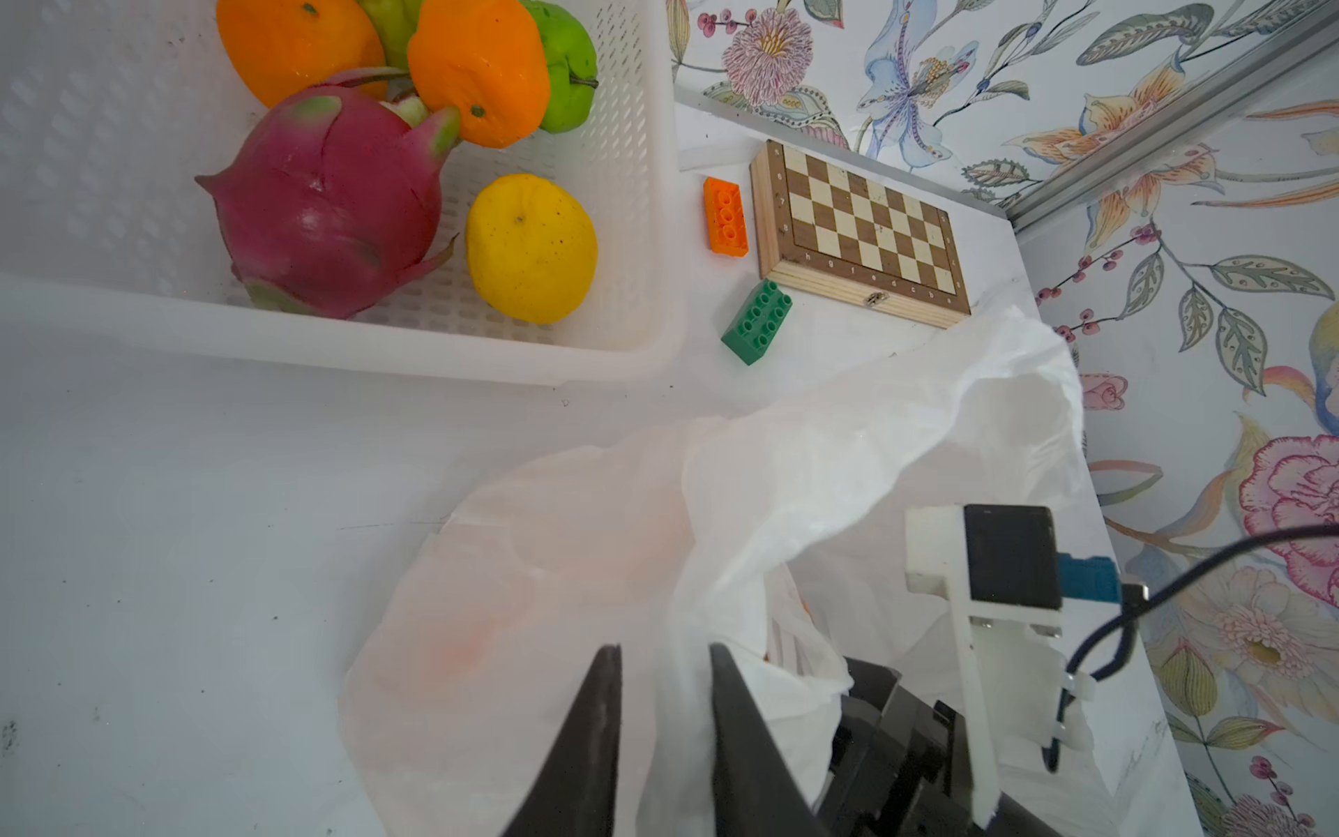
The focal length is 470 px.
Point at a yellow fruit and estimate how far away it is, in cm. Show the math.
Position in the image: (532, 251)
Opposite edges: (466, 232), (595, 264)
Size in pixels = √((595 - 466)² + (264 - 232)²) = 133 px
True size ≈ 6.9 cm
Distance = focal length · true size / size in pixels = 470 · 6.9 / 133 = 24.4 cm
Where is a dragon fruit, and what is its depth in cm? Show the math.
Position in the image: (328, 193)
Opposite edges: (231, 257), (458, 129)
Size in pixels = √((458 - 231)² + (257 - 129)²) = 261 px
True size ≈ 11.6 cm
Distance = focal length · true size / size in pixels = 470 · 11.6 / 261 = 20.9 cm
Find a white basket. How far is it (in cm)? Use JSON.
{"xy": [127, 109], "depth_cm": 25.3}
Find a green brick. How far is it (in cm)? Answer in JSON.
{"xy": [755, 326], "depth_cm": 37.3}
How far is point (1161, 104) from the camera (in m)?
0.538
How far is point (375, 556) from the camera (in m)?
0.244
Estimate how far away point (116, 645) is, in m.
0.198
